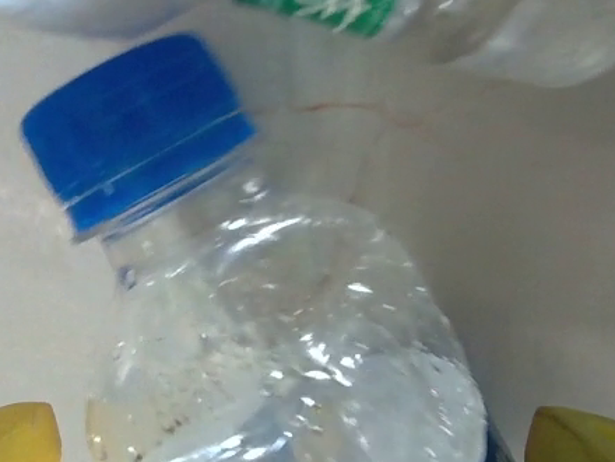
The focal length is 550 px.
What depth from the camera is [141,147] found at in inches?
2.86

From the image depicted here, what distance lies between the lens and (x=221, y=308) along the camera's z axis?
0.080m

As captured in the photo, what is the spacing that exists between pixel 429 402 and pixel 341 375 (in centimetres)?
1.4

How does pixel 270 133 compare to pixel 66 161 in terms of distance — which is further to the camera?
pixel 270 133

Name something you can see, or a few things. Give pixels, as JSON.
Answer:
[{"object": "clear blue-capped bottle", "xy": [288, 361]}]

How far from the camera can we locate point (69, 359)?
4.82 inches

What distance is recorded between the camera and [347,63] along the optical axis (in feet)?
0.320

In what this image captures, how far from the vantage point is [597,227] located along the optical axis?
0.348 feet

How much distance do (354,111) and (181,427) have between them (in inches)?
2.40

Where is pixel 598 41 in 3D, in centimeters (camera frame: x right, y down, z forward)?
(3.4, -2.2, 6.5)

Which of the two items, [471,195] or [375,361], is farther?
[471,195]

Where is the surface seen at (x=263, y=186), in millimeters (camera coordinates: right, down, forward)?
(-9, -8, 106)

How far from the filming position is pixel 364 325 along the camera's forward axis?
3.18 inches

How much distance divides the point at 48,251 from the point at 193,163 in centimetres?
5.6

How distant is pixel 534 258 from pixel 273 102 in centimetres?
5.9

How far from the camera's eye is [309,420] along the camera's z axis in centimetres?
7.8

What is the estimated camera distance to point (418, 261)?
110 millimetres

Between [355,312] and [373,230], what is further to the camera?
[373,230]
